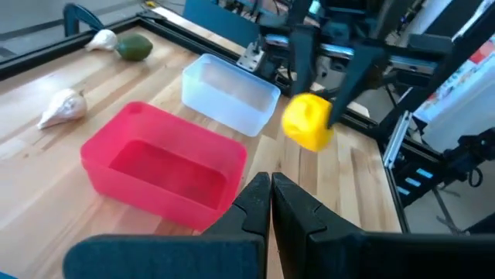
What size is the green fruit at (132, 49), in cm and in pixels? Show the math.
Actual size ~ 5.8 cm
Opposite edges: (129, 60), (139, 34)
Size in pixels = sqrt((139 - 129)**2 + (60 - 34)**2) = 28 px
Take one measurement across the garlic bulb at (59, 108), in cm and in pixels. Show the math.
Actual size ~ 4.2 cm
Opposite edges: (55, 93), (63, 121)
Size in pixels = sqrt((63 - 55)**2 + (121 - 93)**2) = 29 px
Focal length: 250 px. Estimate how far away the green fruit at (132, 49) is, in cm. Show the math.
Depth = focal length * actual size / size in pixels = 250 * 5.8 / 28 = 51.8 cm
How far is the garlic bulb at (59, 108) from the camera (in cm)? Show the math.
Depth = focal length * actual size / size in pixels = 250 * 4.2 / 29 = 36.2 cm
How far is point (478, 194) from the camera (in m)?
2.356
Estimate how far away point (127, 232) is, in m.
0.295
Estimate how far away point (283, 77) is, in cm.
69.4
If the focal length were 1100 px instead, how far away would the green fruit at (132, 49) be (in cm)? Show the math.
Depth = focal length * actual size / size in pixels = 1100 * 5.8 / 28 = 227.9 cm
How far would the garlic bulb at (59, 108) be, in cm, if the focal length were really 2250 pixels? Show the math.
Depth = focal length * actual size / size in pixels = 2250 * 4.2 / 29 = 325.9 cm
